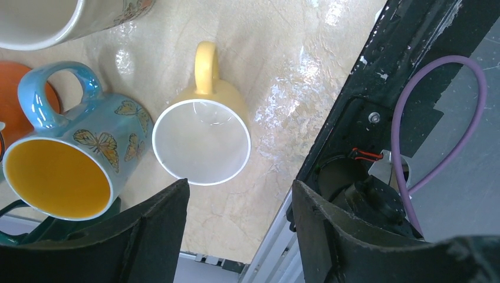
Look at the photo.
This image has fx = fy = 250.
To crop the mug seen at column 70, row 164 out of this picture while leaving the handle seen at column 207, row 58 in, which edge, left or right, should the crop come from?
left
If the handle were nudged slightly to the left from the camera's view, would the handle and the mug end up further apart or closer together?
closer together
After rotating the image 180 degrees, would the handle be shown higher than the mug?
no
